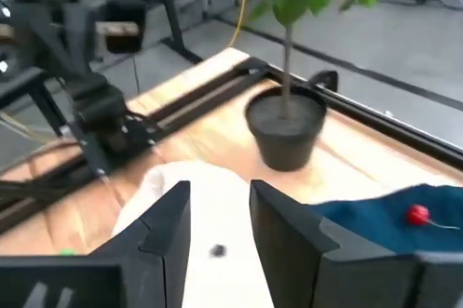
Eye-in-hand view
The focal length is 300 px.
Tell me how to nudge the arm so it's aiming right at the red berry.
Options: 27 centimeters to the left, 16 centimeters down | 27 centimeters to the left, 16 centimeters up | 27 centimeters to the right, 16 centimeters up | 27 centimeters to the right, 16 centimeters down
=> 27 centimeters to the right, 16 centimeters down
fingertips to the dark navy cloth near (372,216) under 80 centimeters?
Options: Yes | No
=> Yes
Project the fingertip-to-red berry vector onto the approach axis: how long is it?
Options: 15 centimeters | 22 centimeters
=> 22 centimeters
